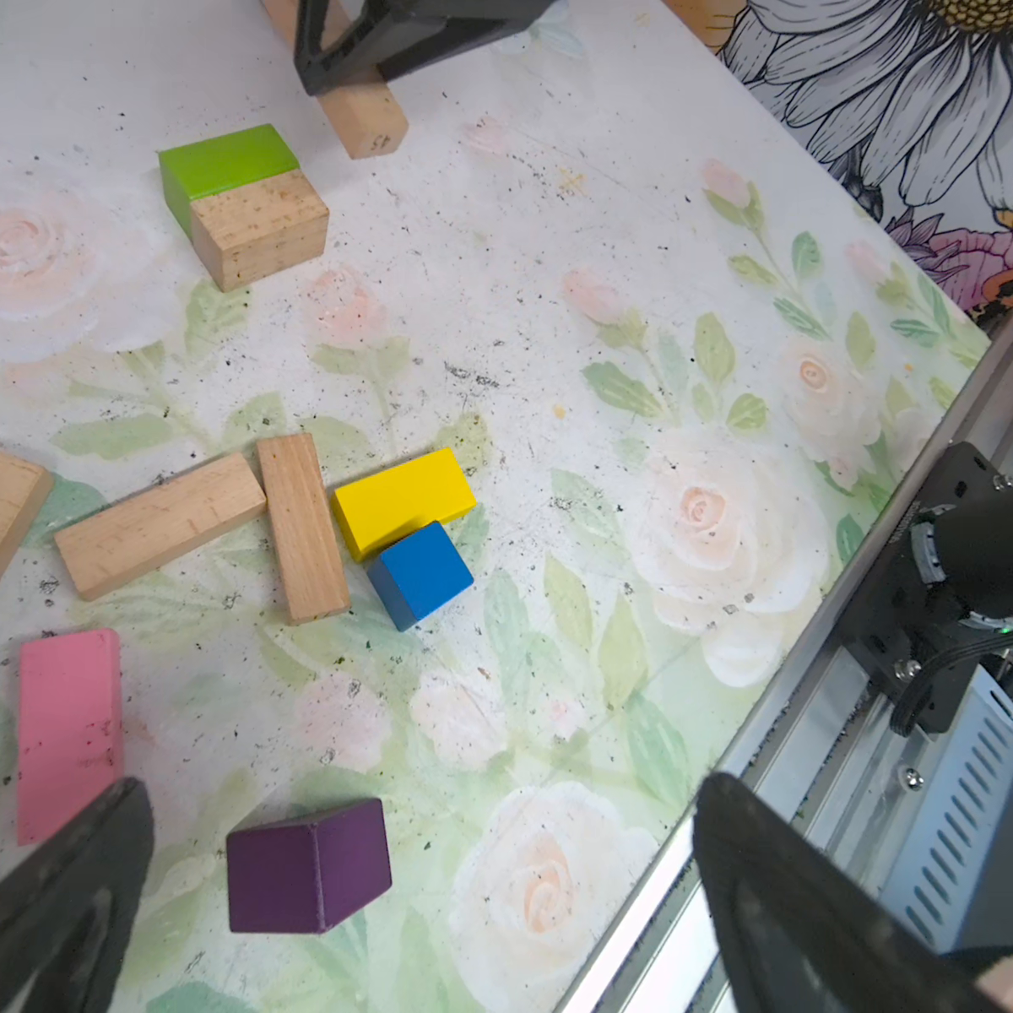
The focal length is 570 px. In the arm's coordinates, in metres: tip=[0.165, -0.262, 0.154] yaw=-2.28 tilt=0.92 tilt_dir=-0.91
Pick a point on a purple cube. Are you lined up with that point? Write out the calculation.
Purple cube: pixel (308, 865)
Going straight down, the gripper lands at: (327, 790)
Gap right in the picture: about -0.009 m
Gap up in the picture: about -0.019 m
Picture right, in the arm's axes = (cos(yaw), sin(yaw)) = (cos(-2.28), sin(-2.28)) = (-0.651, -0.759)
Picture up, in the arm's axes = (-sin(yaw), cos(yaw)) = (0.759, -0.651)
Move = gap right * picture right + gap up * picture up = -0.009 * (-0.651, -0.759) + (-0.019) * (0.759, -0.651) = (-0.009, 0.019) m
Target = tip + move = (0.165, -0.262) + (-0.009, 0.019) = (0.156, -0.243) m
Length of the move = sqrt((-0.009)^2 + 0.019^2) = 0.021 m
Lined up (within 0.02 m)? 0.021 >= 0.02, so no
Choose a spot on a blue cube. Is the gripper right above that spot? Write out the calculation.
Blue cube: pixel (422, 573)
Going straight down, the gripper lands at: (327, 790)
Gap right in the picture: about 0.030 m
Gap up in the picture: about 0.074 m
Picture right, in the arm's axes = (cos(yaw), sin(yaw)) = (cos(-2.28), sin(-2.28)) = (-0.651, -0.759)
Picture up, in the arm's axes = (-sin(yaw), cos(yaw)) = (0.759, -0.651)
Move = gap right * picture right + gap up * picture up = 0.030 * (-0.651, -0.759) + 0.074 * (0.759, -0.651) = (0.037, -0.071) m
Target = tip + move = (0.165, -0.262) + (0.037, -0.071) = (0.202, -0.333) m
Length of the move = sqrt(0.037^2 + (-0.071)^2) = 0.080 m
Lined up (within 0.02 m)? 0.080 >= 0.02, so no
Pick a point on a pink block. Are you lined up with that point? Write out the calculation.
Pink block: pixel (67, 728)
Going straight down, the gripper lands at: (327, 790)
Gap right in the picture: about -0.091 m
Gap up in the picture: about 0.020 m
Picture right, in the arm's axes = (cos(yaw), sin(yaw)) = (cos(-2.28), sin(-2.28)) = (-0.651, -0.759)
Picture up, in the arm's axes = (-sin(yaw), cos(yaw)) = (0.759, -0.651)
Move = gap right * picture right + gap up * picture up = -0.091 * (-0.651, -0.759) + 0.020 * (0.759, -0.651) = (0.074, 0.056) m
Target = tip + move = (0.165, -0.262) + (0.074, 0.056) = (0.239, -0.206) m
Length of the move = sqrt(0.074^2 + 0.056^2) = 0.093 m
Lined up (within 0.02 m)? 0.093 >= 0.02, so no
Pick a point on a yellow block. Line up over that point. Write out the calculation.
Yellow block: pixel (401, 499)
Going straight down, the gripper lands at: (327, 790)
Gap right in the picture: about 0.023 m
Gap up in the picture: about 0.110 m
Picture right, in the arm's axes = (cos(yaw), sin(yaw)) = (cos(-2.28), sin(-2.28)) = (-0.651, -0.759)
Picture up, in the arm's axes = (-sin(yaw), cos(yaw)) = (0.759, -0.651)
Move = gap right * picture right + gap up * picture up = 0.023 * (-0.651, -0.759) + 0.110 * (0.759, -0.651) = (0.069, -0.089) m
Target = tip + move = (0.165, -0.262) + (0.069, -0.089) = (0.234, -0.351) m
Length of the move = sqrt(0.069^2 + (-0.089)^2) = 0.113 m
Lined up before the move (within 0.02 m)? 0.113 >= 0.02, so no
